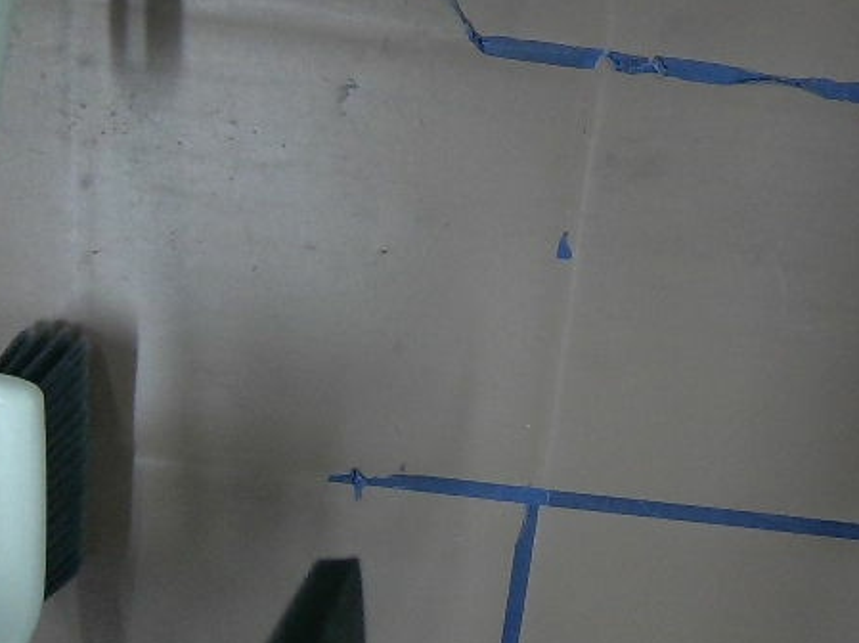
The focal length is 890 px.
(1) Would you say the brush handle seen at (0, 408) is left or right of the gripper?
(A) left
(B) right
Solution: A
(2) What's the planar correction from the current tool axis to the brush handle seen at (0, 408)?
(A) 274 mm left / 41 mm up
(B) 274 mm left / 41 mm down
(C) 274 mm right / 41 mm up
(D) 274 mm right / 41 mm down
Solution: B
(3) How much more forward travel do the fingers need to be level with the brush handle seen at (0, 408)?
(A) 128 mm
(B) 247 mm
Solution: B
